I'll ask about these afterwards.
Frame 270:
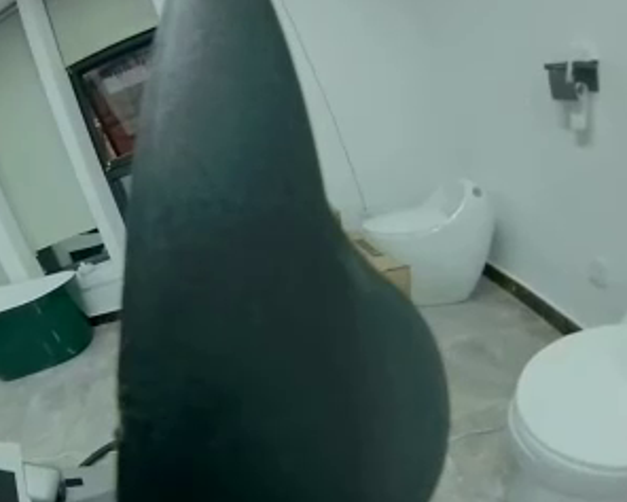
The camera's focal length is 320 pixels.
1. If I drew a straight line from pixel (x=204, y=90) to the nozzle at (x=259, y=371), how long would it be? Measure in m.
Around 0.061 meters
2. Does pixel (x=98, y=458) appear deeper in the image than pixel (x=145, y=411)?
Yes
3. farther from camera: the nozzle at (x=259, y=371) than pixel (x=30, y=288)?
No
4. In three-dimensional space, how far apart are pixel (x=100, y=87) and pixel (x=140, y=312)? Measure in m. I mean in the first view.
Around 2.581 meters
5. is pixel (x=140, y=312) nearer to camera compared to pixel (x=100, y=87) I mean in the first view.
Yes
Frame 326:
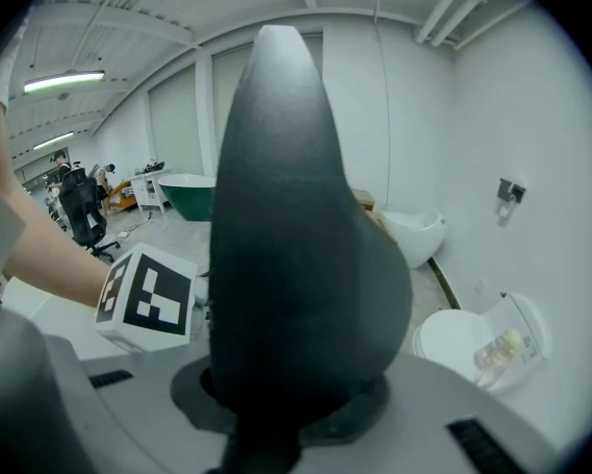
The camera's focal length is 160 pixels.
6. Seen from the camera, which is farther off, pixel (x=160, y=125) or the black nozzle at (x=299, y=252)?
Pixel (x=160, y=125)
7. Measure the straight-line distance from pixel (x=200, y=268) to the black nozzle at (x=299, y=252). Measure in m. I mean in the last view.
Around 1.503 meters
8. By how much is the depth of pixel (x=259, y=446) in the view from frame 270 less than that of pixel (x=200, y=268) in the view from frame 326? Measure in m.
1.203 meters
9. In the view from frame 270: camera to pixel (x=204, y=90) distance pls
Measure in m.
Around 0.066 meters
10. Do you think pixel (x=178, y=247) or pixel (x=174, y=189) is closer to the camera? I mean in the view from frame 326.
Pixel (x=178, y=247)
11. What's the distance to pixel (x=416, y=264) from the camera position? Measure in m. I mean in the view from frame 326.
Around 1.396 meters
